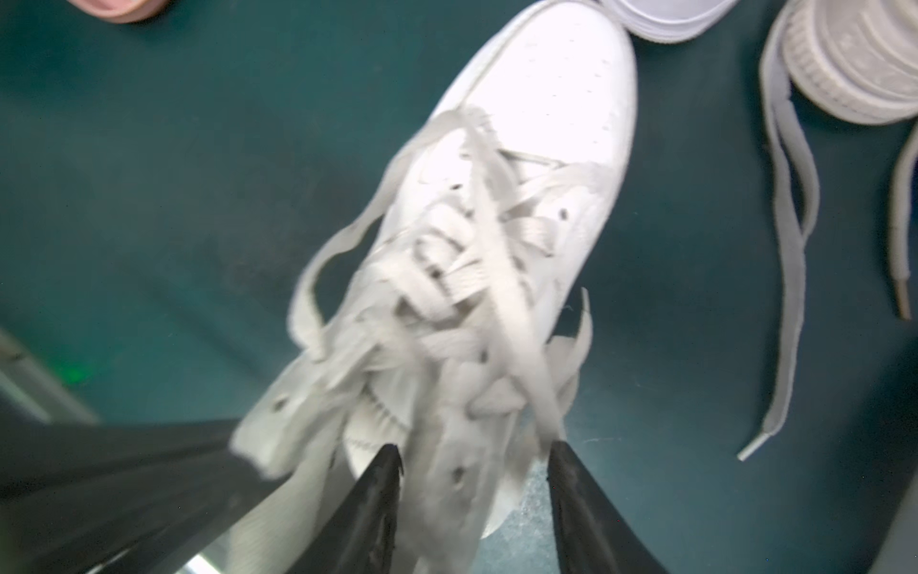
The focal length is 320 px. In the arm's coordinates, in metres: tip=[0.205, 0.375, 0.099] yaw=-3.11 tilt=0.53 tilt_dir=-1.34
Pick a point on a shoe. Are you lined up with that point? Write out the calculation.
Shoe: at (479, 162)
Spot straight below the gripper: (481, 390)
Error right in the image ~ 0.002 m
Error up in the image ~ 0.096 m
Image right, in the arm's axes = (cos(yaw), sin(yaw)) = (cos(-3.11), sin(-3.11)) = (-1.000, -0.032)
Image up, in the arm's axes = (-sin(yaw), cos(yaw)) = (0.032, -1.000)
Move = error right * image right + error up * image up = 0.002 * (-1.000, -0.032) + 0.096 * (0.032, -1.000) = (0.001, -0.096) m
New position = tip + move = (0.205, 0.375) + (0.001, -0.096) = (0.206, 0.279) m
Length of the move = sqrt(0.001**2 + (-0.096)**2) = 0.096 m
Lined up (within 0.02 m)? 0.096 >= 0.02, so no
